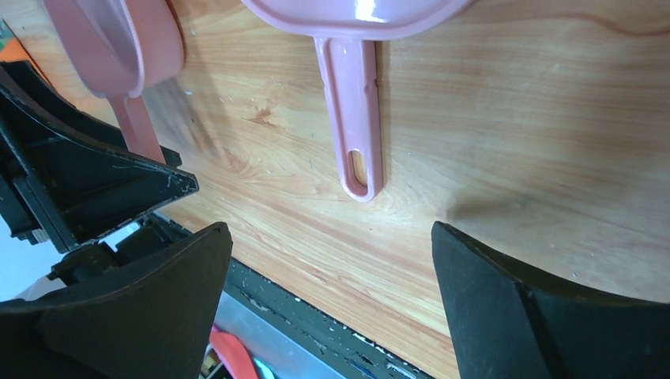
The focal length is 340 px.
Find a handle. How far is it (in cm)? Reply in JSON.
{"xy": [348, 62], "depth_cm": 13.0}
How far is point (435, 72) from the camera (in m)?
0.12
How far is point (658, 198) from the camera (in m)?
0.10
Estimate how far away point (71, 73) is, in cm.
37.3
